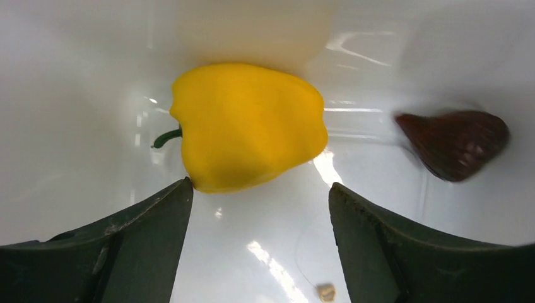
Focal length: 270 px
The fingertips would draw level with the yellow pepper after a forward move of thirty-one millimetres.
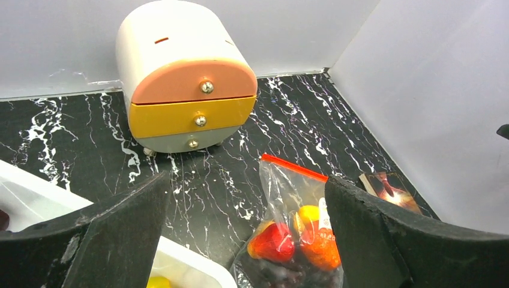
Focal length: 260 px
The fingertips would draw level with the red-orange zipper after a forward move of one hundred seventy-five millimetres.
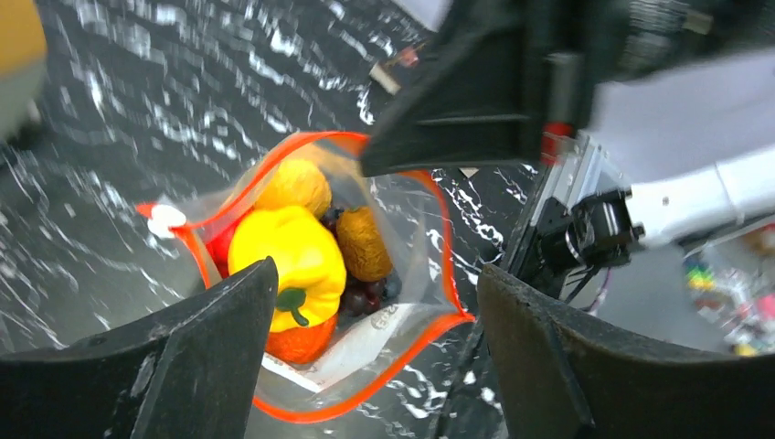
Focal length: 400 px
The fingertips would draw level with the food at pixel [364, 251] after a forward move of ninety-seven millimetres.
